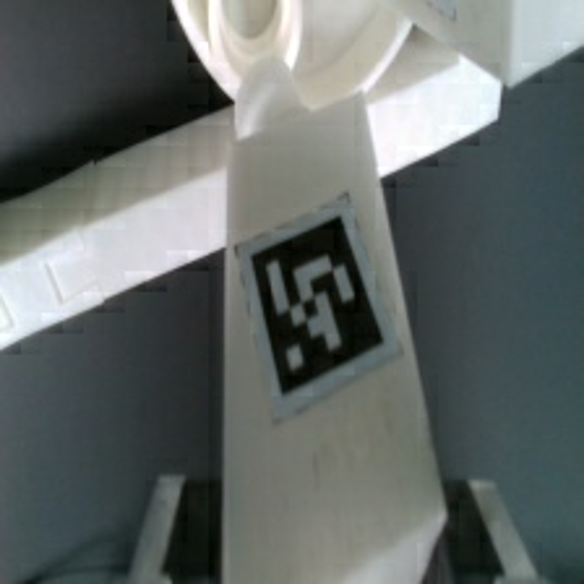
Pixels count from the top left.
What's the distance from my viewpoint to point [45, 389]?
around 21.6 centimeters
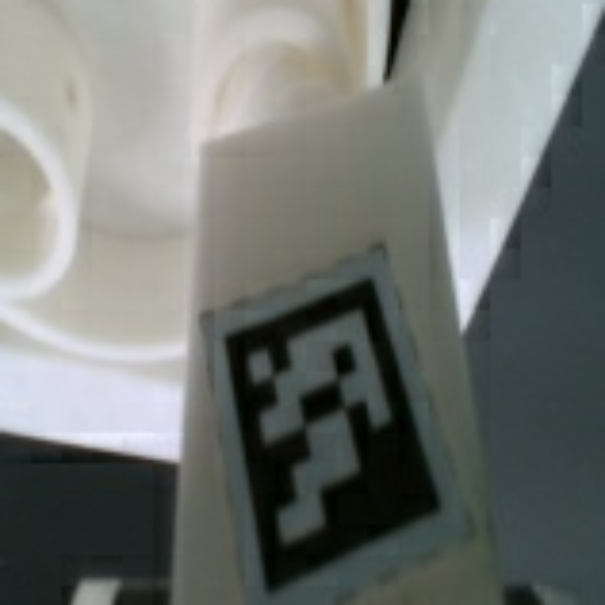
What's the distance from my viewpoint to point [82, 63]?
around 12.1 centimeters
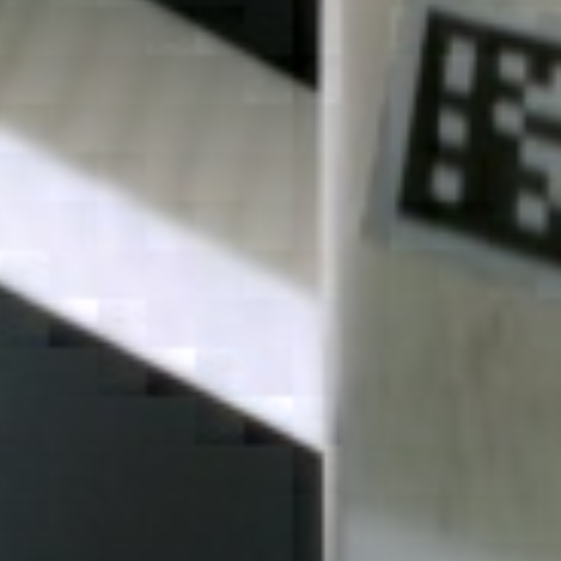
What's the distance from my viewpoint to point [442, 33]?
around 9.2 centimeters
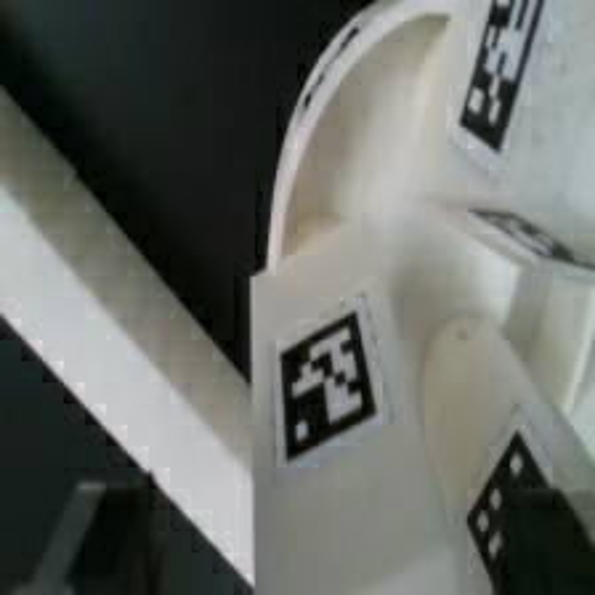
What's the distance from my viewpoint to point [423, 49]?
around 12.4 centimeters
